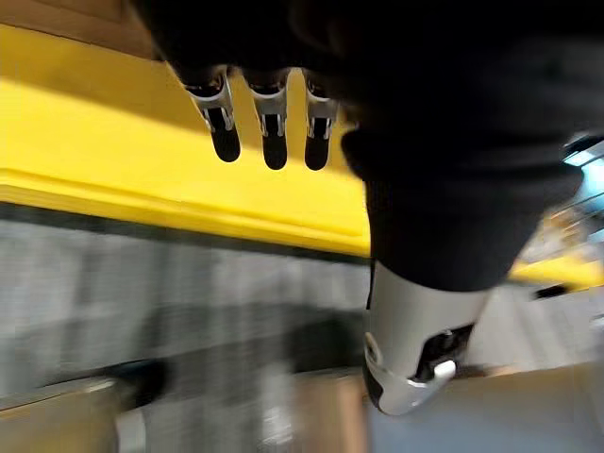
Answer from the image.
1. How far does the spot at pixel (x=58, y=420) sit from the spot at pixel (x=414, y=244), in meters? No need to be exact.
0.24 m
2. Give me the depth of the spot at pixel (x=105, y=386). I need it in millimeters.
280 mm
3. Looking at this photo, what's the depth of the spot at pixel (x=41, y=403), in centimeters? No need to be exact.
18 cm
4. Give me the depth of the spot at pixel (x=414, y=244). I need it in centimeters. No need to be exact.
7 cm
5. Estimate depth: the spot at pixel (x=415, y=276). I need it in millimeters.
81 mm
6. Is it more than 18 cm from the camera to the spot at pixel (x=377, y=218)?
no
